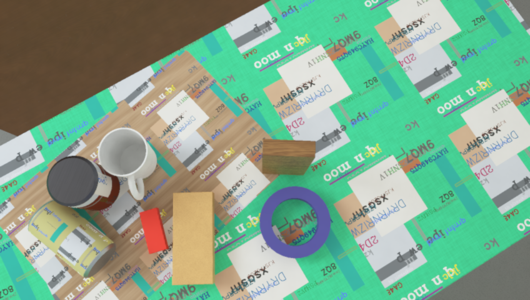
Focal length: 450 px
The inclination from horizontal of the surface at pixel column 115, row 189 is 90 degrees.
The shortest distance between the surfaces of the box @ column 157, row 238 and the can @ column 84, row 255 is 0.05m.
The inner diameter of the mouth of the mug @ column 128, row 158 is 0.07m.
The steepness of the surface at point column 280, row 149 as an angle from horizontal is 0 degrees.
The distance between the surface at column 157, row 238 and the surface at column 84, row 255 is 0.11m.
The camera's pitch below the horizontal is 79 degrees.
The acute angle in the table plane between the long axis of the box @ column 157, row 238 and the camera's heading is 18 degrees.
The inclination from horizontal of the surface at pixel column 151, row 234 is 0 degrees.
